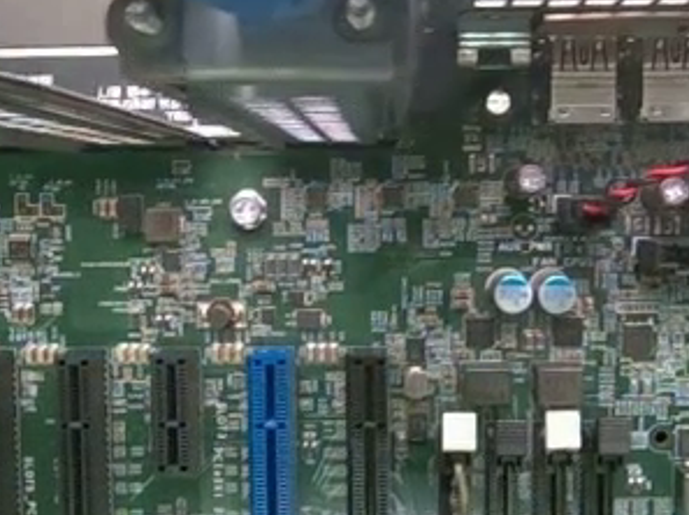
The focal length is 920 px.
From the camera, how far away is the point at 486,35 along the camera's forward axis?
6.59 inches

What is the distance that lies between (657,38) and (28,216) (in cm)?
13.7

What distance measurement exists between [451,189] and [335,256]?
0.03 meters

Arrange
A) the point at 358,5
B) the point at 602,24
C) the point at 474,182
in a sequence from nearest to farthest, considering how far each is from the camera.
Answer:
1. the point at 358,5
2. the point at 602,24
3. the point at 474,182

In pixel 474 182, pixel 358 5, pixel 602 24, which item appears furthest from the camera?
pixel 474 182

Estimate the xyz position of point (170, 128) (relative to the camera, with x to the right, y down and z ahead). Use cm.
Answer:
(-3.2, -2.4, 16.8)

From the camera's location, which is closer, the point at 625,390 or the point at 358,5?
the point at 358,5

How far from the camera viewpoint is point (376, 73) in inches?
3.46

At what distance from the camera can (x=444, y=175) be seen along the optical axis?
0.20m

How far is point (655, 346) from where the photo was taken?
19.6 cm

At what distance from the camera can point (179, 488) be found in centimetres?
20.5

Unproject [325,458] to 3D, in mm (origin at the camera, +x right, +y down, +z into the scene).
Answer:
(-4, 44, 202)

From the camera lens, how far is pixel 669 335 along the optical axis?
0.644 ft

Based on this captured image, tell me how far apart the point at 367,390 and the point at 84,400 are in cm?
6.1

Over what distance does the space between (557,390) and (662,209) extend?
0.145 ft

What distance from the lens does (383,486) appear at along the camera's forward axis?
0.652 feet

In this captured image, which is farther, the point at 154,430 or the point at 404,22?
the point at 154,430

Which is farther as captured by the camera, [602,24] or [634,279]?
[634,279]

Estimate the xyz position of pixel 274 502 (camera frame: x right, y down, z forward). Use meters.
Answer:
(-0.015, 0.053, 0.198)

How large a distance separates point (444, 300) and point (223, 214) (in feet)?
0.17

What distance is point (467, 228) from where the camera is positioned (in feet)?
0.65

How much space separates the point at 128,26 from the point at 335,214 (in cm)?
11.3

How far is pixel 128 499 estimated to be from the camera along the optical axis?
20.5 centimetres
